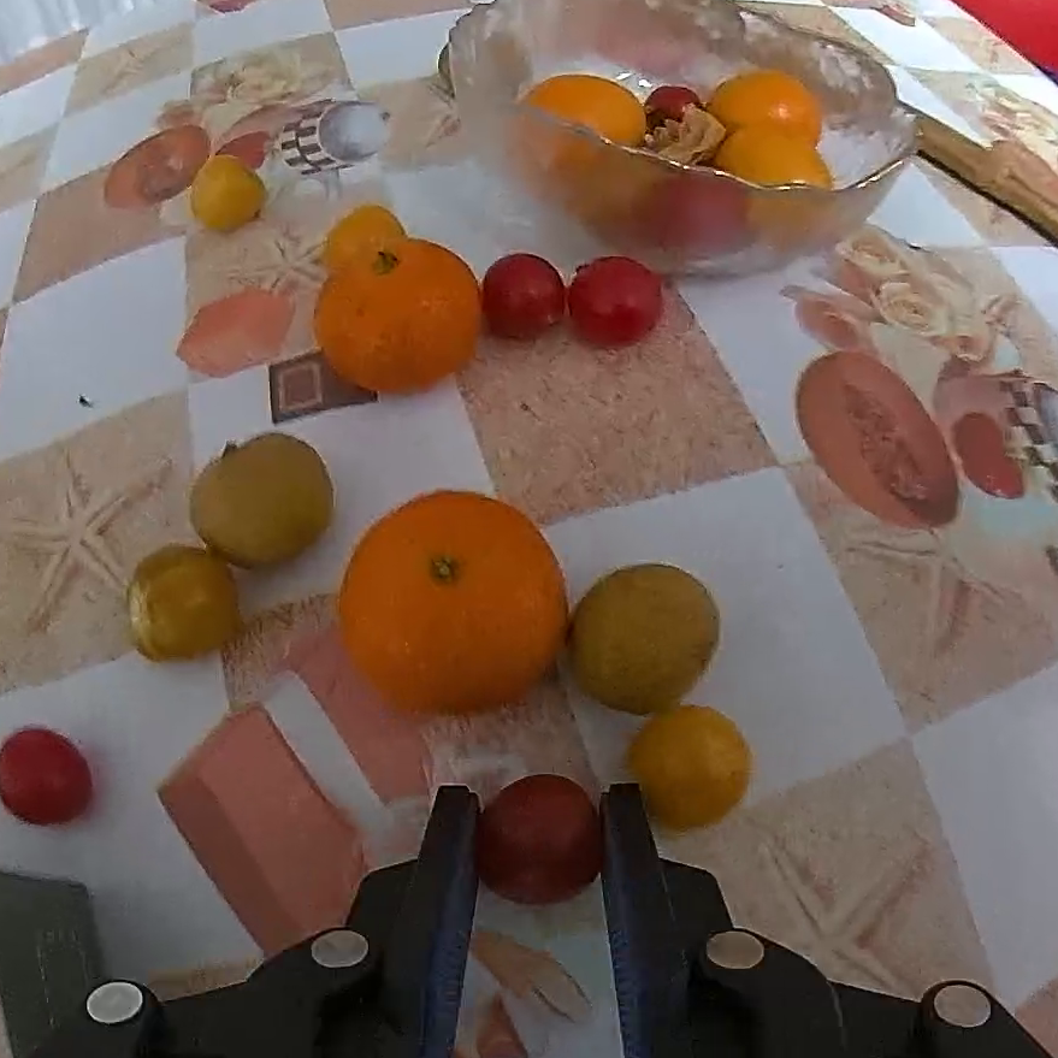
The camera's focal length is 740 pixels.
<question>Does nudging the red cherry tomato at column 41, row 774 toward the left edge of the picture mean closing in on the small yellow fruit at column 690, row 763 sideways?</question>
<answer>No.</answer>
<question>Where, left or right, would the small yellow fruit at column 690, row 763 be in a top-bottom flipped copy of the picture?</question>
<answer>Right.</answer>
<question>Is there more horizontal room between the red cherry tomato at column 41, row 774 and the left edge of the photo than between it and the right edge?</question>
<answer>No.</answer>
